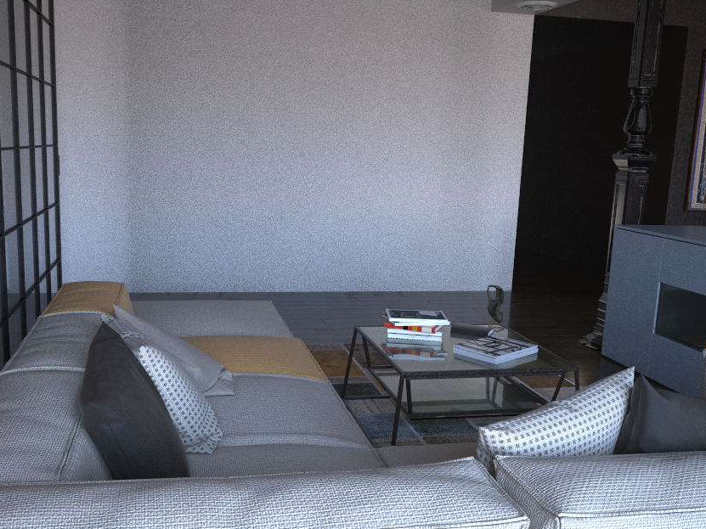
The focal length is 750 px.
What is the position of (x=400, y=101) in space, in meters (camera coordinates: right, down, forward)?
(0.40, -1.38, 6.43)

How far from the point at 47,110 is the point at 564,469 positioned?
410 centimetres

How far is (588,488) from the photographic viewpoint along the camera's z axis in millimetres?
1386

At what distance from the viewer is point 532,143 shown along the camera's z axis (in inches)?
387

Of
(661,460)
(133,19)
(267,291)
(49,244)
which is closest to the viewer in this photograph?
(661,460)

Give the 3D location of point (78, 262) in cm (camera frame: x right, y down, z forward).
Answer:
(-221, -1, 602)

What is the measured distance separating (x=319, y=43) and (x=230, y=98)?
0.85 meters

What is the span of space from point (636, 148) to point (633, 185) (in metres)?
0.24

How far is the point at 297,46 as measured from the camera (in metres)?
6.15

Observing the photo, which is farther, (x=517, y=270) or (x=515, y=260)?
(x=515, y=260)

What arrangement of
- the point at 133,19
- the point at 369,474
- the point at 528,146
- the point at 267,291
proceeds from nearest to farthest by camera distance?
the point at 369,474 → the point at 133,19 → the point at 267,291 → the point at 528,146

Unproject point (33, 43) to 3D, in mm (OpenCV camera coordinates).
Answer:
(-1761, -1217, 4135)

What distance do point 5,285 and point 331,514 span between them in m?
2.58

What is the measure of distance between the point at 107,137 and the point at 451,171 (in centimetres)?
289

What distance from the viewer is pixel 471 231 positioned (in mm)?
6774

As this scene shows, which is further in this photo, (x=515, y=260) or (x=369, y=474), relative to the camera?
(x=515, y=260)

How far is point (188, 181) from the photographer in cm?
612

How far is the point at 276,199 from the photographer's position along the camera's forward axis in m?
6.31

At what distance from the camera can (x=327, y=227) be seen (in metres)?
6.45

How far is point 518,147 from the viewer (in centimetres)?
675

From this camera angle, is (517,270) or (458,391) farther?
(517,270)

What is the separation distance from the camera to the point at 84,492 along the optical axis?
126 cm

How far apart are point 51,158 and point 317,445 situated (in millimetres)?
3328
